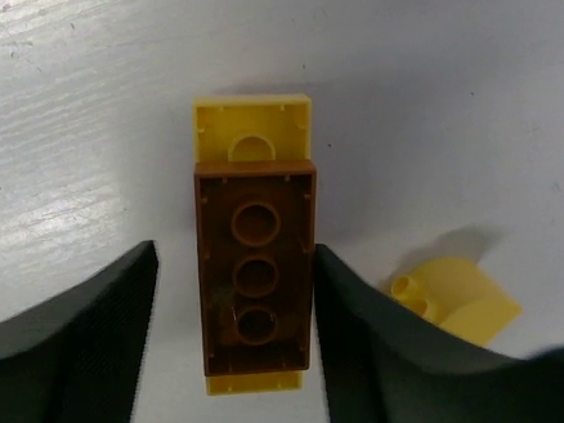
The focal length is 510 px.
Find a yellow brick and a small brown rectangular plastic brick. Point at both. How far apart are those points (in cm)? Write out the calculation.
Yellow brick: pixel (237, 129), depth ~ 13.0 cm
Small brown rectangular plastic brick: pixel (255, 206), depth ~ 13.0 cm
Offset in the image plane ~ 2.0 cm
Depth offset = 13.0 - 13.0 = 0.0 cm
Distance = sqrt(offset in the image plane**2 + depth offset**2) = sqrt(2.0**2 + 0.0**2) = 2.0 cm
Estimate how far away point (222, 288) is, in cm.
13.8
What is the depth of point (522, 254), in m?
0.19
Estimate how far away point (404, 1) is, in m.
0.15
